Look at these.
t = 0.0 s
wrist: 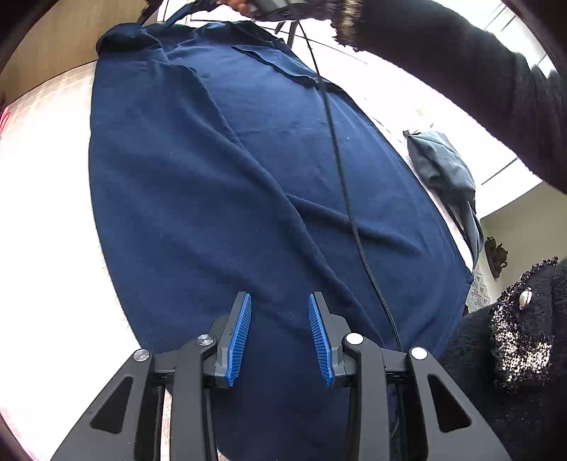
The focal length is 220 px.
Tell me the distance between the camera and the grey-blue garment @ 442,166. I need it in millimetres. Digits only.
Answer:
272
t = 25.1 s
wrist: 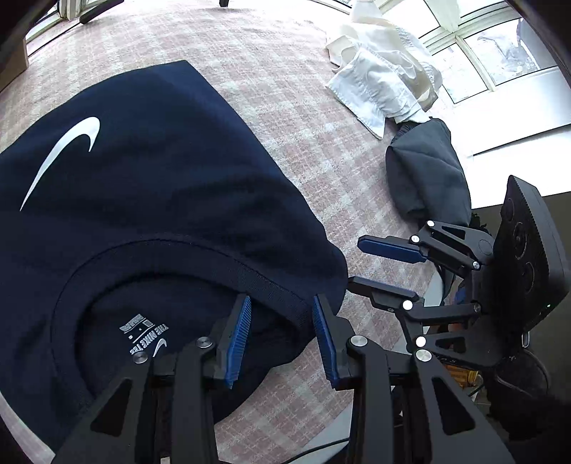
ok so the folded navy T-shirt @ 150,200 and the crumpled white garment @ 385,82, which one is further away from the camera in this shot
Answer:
crumpled white garment
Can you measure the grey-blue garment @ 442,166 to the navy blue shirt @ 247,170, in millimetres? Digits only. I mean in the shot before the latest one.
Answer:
323
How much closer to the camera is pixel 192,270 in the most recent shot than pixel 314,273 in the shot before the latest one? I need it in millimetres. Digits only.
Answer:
37
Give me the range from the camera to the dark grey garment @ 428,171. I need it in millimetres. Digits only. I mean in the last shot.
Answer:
213
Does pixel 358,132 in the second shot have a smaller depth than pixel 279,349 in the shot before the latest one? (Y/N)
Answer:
N
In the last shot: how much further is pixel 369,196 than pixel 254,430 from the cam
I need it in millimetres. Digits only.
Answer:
84
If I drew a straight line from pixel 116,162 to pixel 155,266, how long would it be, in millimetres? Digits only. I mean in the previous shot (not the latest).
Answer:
94
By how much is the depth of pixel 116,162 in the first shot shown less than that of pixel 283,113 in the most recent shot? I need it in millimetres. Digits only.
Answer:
54
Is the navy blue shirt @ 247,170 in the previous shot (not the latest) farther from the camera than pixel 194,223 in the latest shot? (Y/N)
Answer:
Y
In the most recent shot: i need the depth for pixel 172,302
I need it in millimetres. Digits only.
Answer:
107
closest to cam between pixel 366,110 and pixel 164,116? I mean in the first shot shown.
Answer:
pixel 164,116
